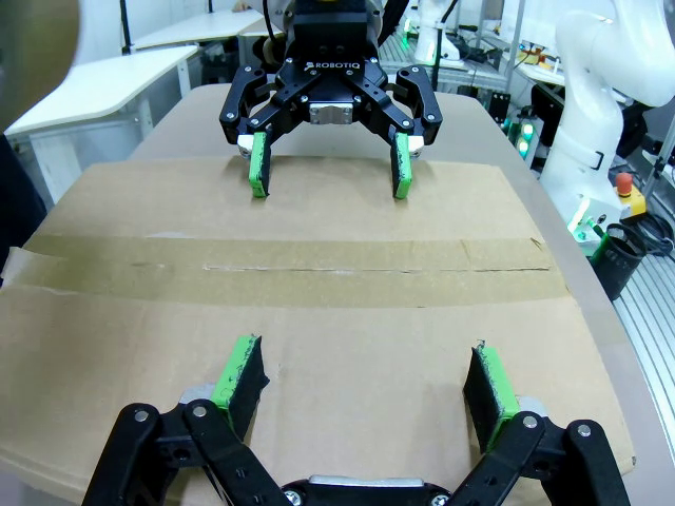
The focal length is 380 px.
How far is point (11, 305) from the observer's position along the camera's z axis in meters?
0.157

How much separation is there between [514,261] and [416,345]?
86mm

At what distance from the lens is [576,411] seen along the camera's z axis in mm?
131

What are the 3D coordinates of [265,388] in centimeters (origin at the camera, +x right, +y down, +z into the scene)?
(-2.8, 5.1, 14.1)

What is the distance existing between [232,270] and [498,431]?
0.487 ft

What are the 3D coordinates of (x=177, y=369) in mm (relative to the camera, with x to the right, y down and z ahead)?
(-66, 46, 145)

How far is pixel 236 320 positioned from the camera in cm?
16.5

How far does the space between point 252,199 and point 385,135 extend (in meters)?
0.104

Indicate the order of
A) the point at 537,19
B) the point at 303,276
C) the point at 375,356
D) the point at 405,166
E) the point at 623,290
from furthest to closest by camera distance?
the point at 537,19 → the point at 623,290 → the point at 405,166 → the point at 303,276 → the point at 375,356

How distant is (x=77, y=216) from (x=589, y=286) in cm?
46.3

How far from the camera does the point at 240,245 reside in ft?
0.691

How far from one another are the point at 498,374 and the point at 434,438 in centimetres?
3.6

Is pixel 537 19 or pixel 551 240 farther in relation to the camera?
pixel 537 19

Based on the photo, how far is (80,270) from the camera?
0.593 feet

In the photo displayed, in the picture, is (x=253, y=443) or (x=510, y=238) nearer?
(x=253, y=443)

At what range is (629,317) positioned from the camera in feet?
1.592

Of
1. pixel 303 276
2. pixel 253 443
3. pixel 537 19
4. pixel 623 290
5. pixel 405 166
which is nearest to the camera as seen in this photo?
pixel 253 443

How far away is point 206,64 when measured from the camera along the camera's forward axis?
2.276m

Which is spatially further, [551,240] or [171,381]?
[551,240]

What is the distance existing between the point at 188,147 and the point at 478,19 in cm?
234.8

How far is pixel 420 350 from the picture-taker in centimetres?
15.8

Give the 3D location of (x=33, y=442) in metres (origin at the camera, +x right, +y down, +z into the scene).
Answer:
(-0.127, 0.077, 0.109)

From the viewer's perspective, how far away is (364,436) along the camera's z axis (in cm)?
12.9
